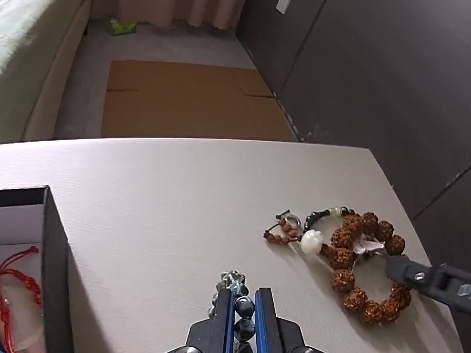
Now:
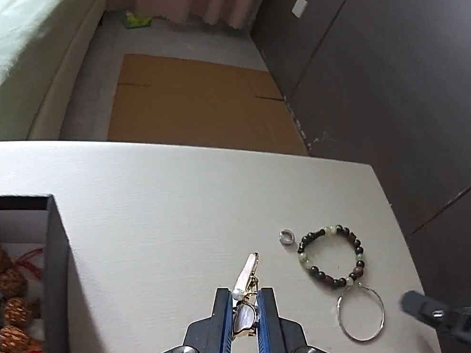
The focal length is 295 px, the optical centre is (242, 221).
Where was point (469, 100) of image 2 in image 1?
[459, 82]
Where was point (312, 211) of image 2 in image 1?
[314, 195]
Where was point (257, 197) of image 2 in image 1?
[258, 184]
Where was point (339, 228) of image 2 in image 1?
[344, 210]
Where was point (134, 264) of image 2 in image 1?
[136, 258]
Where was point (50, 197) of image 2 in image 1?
[46, 188]
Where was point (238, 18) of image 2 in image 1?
[223, 18]
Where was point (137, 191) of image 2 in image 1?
[135, 184]
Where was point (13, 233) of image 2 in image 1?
[8, 233]
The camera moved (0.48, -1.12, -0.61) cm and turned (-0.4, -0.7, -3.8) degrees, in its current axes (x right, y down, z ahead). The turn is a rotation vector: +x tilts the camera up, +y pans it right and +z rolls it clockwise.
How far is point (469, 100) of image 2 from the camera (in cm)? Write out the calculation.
Match in image 1: (459, 82)
Lens distortion: too large to triangulate
Depth ≈ 44.2 cm
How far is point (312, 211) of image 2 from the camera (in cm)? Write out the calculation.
Match in image 1: (314, 195)
Lens distortion: small
Without the rotation = (314, 195) rotated by (0.4, 0.7, 3.8) degrees = (320, 198)
Parallax in y = 198 − 211 = -13 px
Pixels from centre = 198 − 221 = -23 px
Depth = (focal length × move down − pixels from centre × move ahead) ÷ parallax = (295 × (-1.12) − (-23) × (-0.61)) ÷ (-13) = (-330.4 − 14.03) ÷ (-13) = -344.43 ÷ (-13) = 26.5 cm
